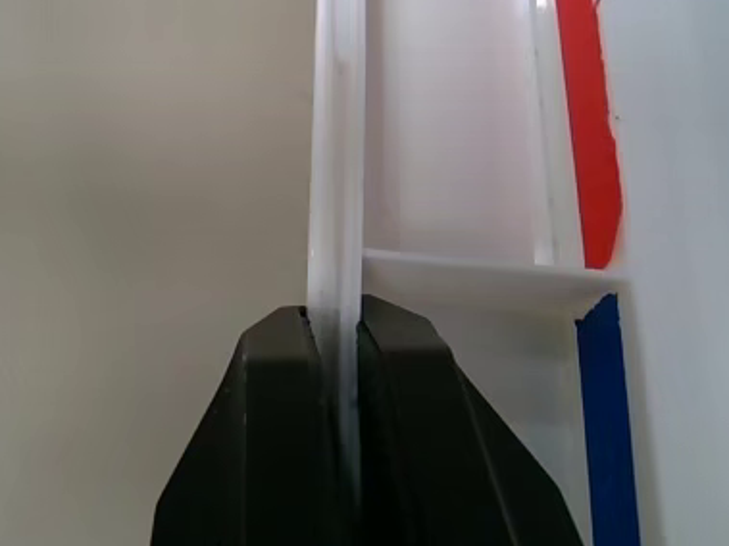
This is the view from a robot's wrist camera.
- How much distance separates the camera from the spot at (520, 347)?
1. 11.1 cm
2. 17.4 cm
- 1
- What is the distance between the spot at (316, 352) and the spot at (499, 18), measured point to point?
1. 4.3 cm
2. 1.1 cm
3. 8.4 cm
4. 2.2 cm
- 3
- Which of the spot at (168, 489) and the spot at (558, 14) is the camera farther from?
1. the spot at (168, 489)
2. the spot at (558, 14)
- 2
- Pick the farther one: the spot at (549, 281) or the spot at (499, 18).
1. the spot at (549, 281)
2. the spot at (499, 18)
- 2
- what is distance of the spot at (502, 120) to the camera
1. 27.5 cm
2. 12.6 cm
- 2
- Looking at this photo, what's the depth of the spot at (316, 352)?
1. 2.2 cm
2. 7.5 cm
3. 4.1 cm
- 2
